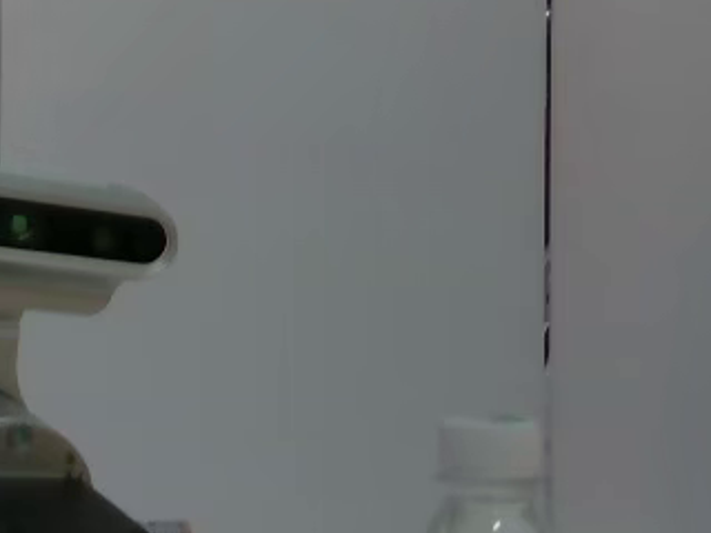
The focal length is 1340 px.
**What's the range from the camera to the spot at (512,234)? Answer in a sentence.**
It's roughly 98.0cm from the lens.

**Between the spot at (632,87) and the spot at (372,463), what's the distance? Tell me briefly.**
Somewhere around 30.6cm.

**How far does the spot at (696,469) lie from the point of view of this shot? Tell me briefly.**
Depth: 84.9cm.

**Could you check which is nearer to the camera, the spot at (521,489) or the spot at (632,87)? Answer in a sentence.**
The nearer one is the spot at (521,489).

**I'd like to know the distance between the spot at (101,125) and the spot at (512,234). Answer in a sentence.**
That's roughly 31.0cm.

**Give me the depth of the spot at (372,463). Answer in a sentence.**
It's about 93.7cm away.

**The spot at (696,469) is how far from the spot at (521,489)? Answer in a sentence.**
They're about 46.5cm apart.

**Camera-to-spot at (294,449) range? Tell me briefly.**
91.4cm or so.

